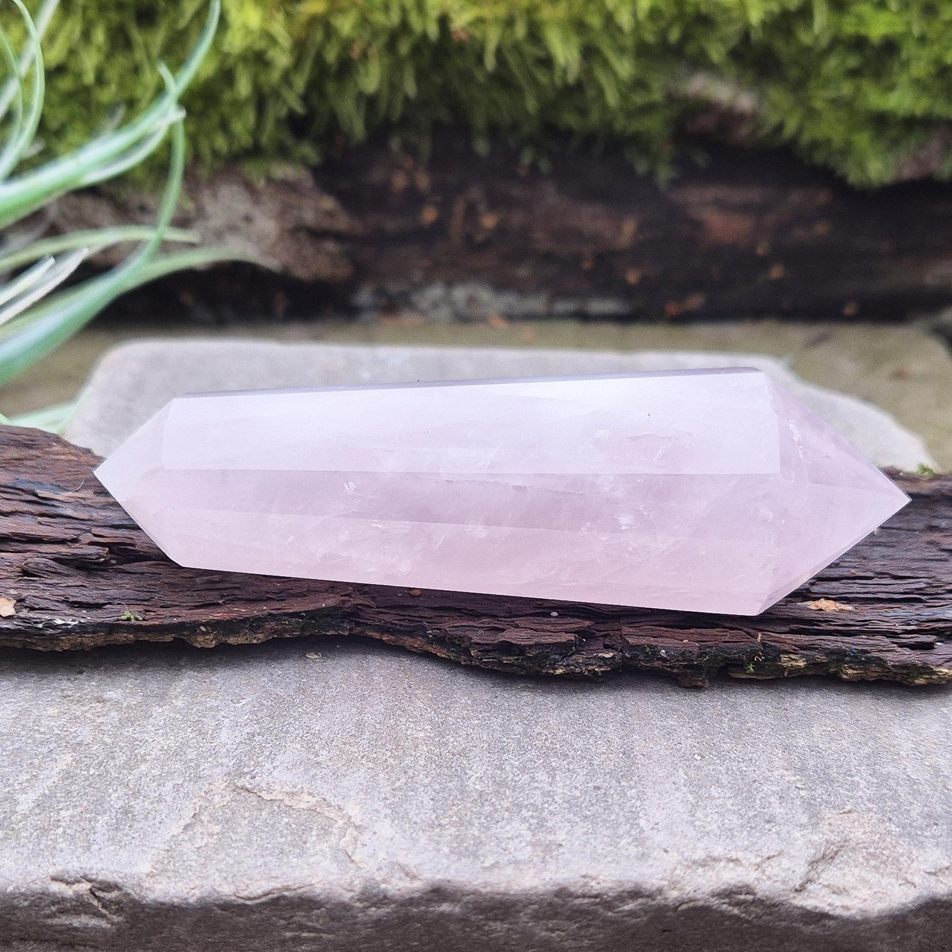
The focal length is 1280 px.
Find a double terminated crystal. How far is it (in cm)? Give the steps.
Location: (513, 489)
Opposite edges: (96, 472), (902, 495)
Apparent size = √((902 - 96)² + (495 - 472)²) = 806 px
Physical size ≈ 10.4 cm
Depth = focal length · physical size / apparent size = 1280 · 10.4 / 806 = 16.5 cm
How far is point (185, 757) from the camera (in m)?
0.158
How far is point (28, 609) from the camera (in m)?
0.163
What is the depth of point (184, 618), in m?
0.165
